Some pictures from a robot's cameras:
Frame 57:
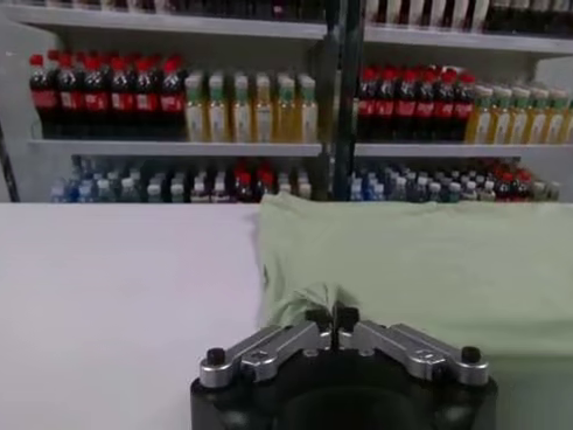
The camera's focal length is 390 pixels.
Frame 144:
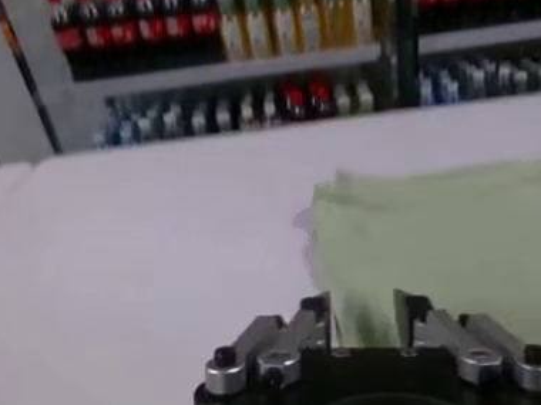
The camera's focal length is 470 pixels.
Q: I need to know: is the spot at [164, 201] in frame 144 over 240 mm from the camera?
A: Yes.
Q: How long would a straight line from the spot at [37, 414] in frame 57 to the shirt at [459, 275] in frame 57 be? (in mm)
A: 385 mm.
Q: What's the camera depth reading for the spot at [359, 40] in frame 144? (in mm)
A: 1295 mm.
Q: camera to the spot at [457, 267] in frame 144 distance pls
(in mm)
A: 376 mm.
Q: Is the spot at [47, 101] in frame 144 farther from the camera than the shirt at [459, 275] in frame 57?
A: Yes.
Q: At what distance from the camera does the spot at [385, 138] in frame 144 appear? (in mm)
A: 605 mm.
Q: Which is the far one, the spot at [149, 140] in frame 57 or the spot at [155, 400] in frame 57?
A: The spot at [149, 140] in frame 57.
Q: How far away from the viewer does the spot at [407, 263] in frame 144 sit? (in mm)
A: 387 mm.
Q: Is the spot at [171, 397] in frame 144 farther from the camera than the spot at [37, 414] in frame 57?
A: Yes.
